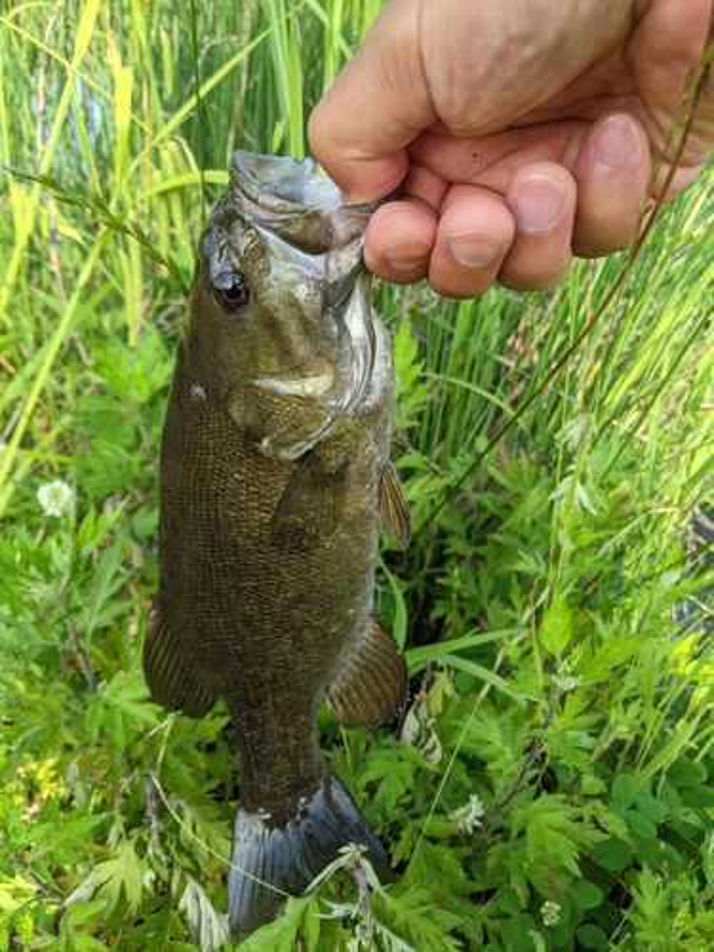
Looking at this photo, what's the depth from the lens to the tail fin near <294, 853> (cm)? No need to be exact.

28 cm

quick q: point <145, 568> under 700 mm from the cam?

yes

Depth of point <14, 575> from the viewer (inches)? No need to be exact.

10 in

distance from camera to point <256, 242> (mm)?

233 mm

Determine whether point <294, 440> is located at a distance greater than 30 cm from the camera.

no

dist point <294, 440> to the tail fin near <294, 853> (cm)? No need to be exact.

11 cm

